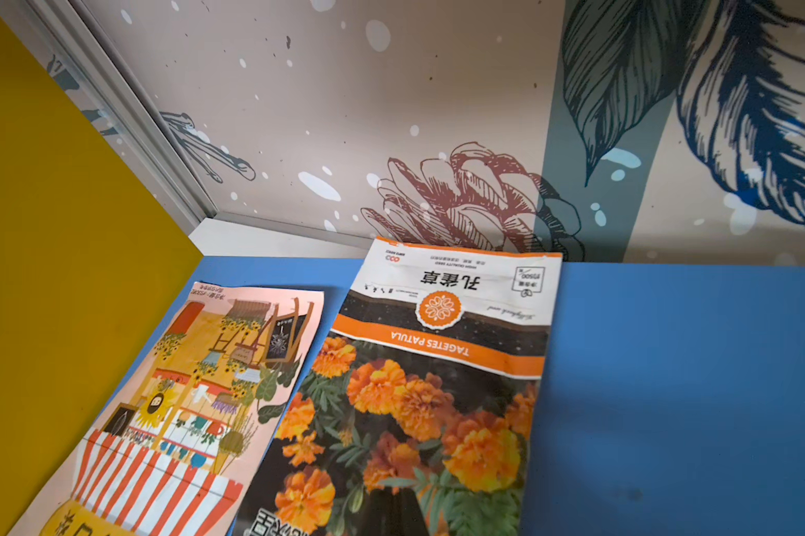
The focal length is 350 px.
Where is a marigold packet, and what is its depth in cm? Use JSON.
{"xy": [412, 406], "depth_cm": 16.1}
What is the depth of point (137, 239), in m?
0.219
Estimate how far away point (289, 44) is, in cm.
34.7
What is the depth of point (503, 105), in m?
0.307
